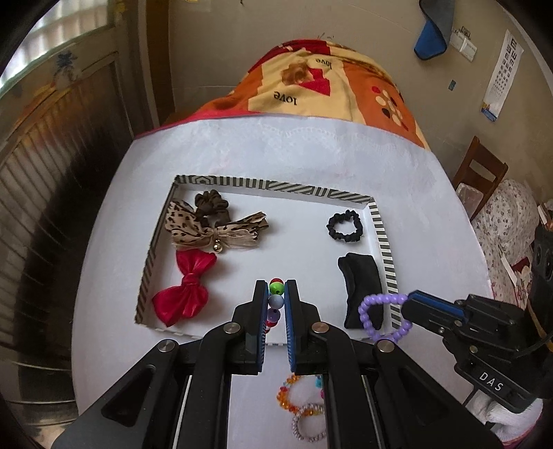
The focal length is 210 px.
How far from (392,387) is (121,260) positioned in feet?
1.09

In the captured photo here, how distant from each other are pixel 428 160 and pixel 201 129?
56.1 centimetres

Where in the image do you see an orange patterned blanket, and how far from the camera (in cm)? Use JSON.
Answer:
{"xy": [328, 86], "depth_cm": 40.5}

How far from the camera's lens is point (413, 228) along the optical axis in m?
0.37

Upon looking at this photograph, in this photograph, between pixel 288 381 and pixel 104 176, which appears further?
pixel 104 176

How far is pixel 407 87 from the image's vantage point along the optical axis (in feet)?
1.75

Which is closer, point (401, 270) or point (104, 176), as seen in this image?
point (401, 270)

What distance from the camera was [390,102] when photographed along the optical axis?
45.7 cm

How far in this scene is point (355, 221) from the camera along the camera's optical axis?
1.096 ft

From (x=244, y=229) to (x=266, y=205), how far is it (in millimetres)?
72

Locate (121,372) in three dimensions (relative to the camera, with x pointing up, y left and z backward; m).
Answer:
(-0.180, 0.198, -0.171)

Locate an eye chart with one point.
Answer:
[501,76]

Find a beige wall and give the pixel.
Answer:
[242, 41]

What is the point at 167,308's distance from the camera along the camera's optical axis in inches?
8.28

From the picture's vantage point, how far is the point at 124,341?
195mm

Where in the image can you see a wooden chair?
(481,176)

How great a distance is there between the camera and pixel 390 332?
0.767 ft

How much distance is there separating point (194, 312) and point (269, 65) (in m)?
0.59

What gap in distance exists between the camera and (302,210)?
1.118 ft

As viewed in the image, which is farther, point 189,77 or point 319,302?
point 189,77

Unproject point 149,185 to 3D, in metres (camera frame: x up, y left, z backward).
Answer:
(0.080, 0.221, -0.318)
